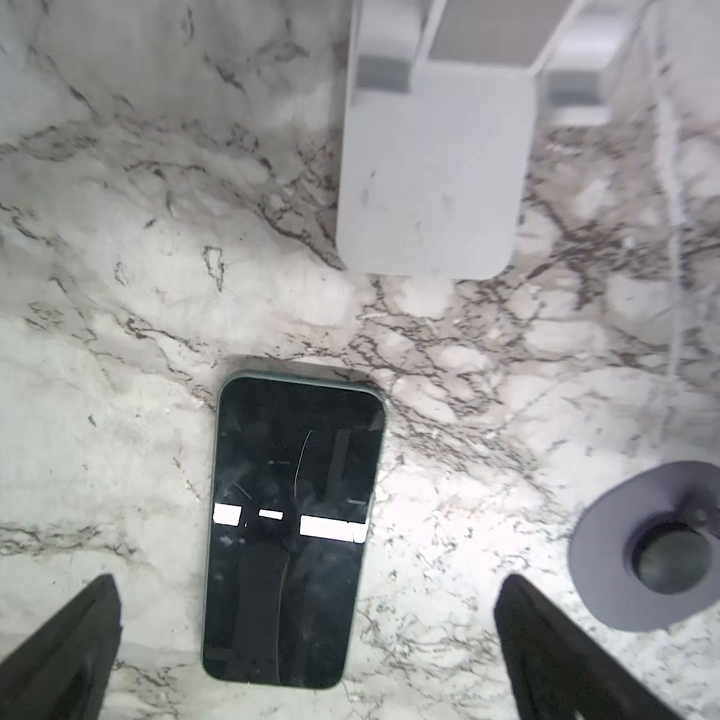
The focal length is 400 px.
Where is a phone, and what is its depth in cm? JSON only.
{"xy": [298, 431], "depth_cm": 16.6}
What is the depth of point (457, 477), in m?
0.179
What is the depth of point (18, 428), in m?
0.173
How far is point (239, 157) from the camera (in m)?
0.144
